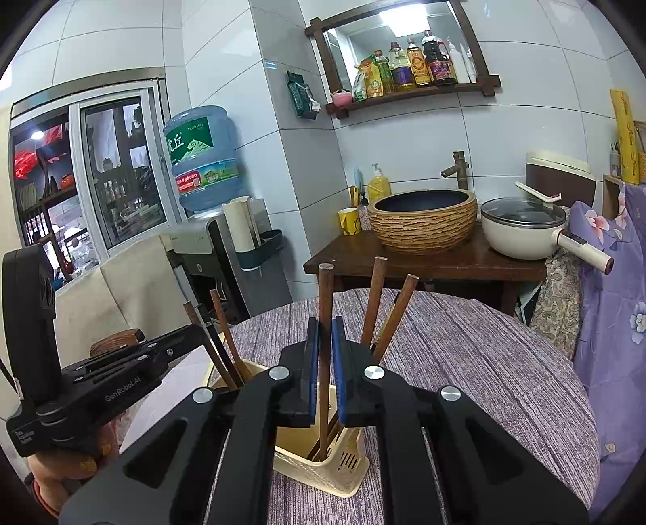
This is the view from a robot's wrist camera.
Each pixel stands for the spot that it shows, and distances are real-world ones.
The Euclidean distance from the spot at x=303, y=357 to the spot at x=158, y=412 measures 46.2 cm.
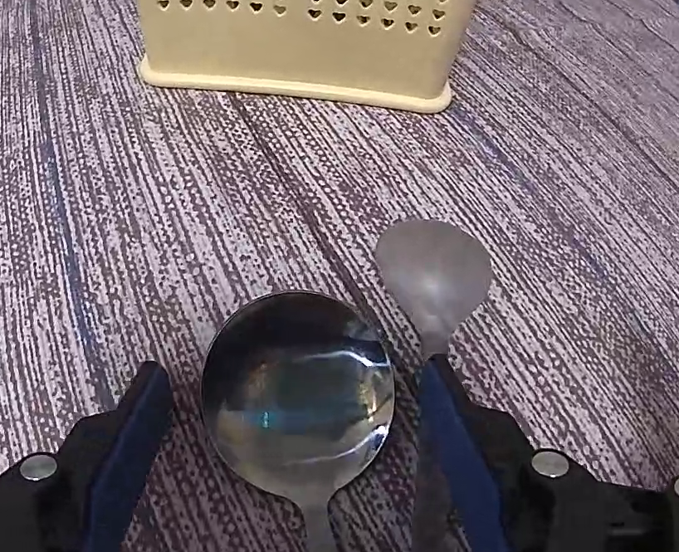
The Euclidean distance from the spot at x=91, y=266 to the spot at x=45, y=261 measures 1.6 cm.
